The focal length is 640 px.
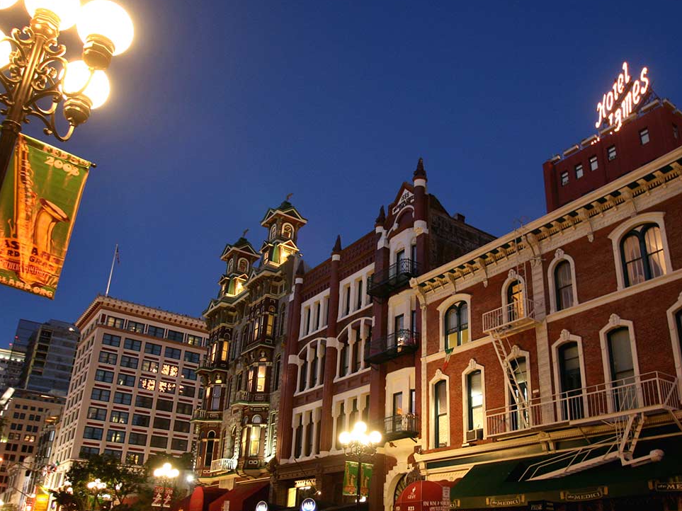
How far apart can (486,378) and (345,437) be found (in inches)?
253

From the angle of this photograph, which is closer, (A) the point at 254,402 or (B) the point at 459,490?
(B) the point at 459,490

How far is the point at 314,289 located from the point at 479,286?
55.8 ft

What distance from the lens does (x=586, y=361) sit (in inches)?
915

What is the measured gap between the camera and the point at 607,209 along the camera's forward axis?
24.1 metres

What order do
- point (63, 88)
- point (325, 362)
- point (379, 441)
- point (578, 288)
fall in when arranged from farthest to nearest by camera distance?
1. point (325, 362)
2. point (379, 441)
3. point (578, 288)
4. point (63, 88)

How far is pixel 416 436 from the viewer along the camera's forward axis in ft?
98.0

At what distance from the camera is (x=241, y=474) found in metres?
44.4

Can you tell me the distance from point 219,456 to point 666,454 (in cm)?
3870

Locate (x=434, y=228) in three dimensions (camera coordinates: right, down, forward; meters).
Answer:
(5.21, -1.52, 35.79)

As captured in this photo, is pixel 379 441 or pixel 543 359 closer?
pixel 543 359

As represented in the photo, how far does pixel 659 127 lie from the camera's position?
5866 centimetres

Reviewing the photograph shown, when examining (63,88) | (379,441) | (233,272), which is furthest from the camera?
(233,272)

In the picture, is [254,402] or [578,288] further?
[254,402]

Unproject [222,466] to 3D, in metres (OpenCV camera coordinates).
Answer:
(-8.71, 15.43, 47.40)

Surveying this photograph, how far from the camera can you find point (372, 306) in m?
37.5

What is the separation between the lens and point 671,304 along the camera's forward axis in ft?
68.2

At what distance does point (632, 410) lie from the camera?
19.1 m

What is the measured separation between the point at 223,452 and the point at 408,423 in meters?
24.6

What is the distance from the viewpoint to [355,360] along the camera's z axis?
1498 inches

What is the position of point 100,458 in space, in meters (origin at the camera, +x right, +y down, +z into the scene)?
(-21.00, 17.70, 56.51)

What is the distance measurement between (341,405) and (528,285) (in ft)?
50.7

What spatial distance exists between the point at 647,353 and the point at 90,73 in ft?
61.9
